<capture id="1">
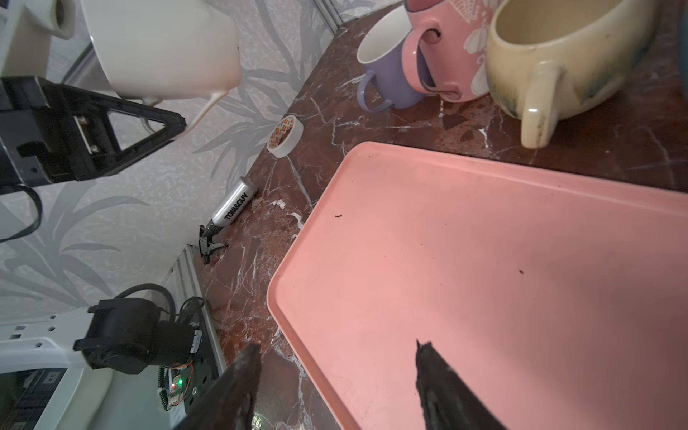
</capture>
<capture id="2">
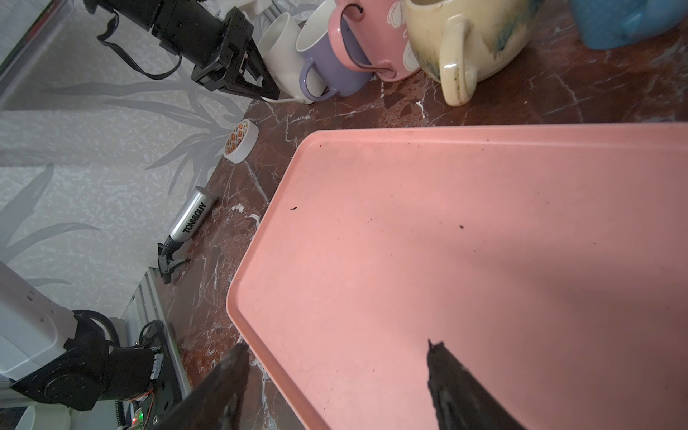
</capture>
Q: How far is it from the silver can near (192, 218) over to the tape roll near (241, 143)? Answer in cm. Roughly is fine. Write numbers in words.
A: seventeen centimetres
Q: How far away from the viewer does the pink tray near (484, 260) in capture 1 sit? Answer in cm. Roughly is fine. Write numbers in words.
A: twenty-one centimetres
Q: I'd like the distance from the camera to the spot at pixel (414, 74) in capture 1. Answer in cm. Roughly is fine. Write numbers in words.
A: twenty-four centimetres
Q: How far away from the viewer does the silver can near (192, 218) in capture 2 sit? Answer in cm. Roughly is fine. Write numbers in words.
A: fifty centimetres
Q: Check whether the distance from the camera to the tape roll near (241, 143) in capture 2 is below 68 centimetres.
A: yes
